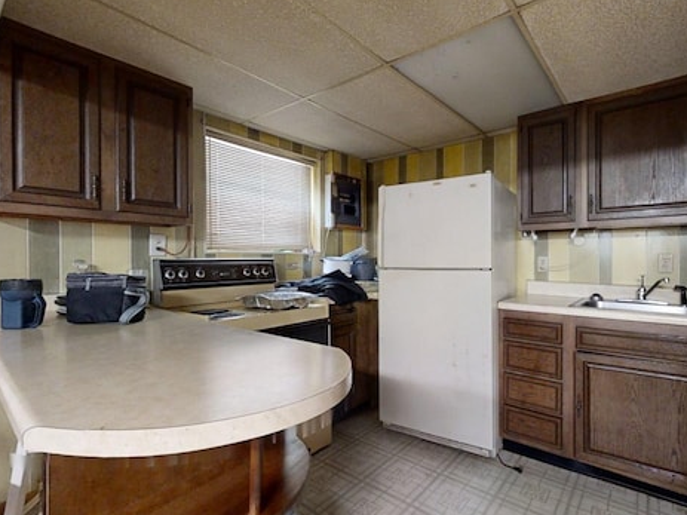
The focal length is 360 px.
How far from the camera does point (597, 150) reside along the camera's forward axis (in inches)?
77.8

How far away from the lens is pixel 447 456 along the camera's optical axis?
2.11 metres

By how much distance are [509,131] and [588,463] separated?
2211 mm

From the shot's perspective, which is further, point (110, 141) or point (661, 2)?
point (110, 141)

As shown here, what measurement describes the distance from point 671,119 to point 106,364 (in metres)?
2.65

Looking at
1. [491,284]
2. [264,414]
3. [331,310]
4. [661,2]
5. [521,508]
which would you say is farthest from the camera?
[331,310]

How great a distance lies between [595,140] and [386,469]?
7.47 feet

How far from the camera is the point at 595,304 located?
2.10 metres

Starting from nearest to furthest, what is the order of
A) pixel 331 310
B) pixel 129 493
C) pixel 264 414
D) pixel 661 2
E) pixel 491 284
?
1. pixel 264 414
2. pixel 129 493
3. pixel 661 2
4. pixel 491 284
5. pixel 331 310

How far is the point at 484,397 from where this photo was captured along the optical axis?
2011mm

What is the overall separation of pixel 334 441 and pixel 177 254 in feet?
5.00

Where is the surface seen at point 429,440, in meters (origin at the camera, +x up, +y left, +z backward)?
(-1.17, -0.57, -2.25)

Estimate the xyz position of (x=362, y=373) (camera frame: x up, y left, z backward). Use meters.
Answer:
(-0.88, -0.17, -2.73)

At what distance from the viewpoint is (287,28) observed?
5.12ft

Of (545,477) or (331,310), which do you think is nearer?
(545,477)

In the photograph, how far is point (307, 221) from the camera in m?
3.16

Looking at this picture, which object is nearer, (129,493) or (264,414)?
(264,414)

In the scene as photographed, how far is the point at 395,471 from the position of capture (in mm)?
1999

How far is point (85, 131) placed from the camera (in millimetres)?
1739

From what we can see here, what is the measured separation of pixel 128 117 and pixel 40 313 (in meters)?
0.95

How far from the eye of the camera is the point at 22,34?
160 centimetres

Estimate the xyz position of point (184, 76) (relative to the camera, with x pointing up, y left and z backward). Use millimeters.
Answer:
(939, 800, -1998)

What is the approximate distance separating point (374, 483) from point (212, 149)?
2.26 m
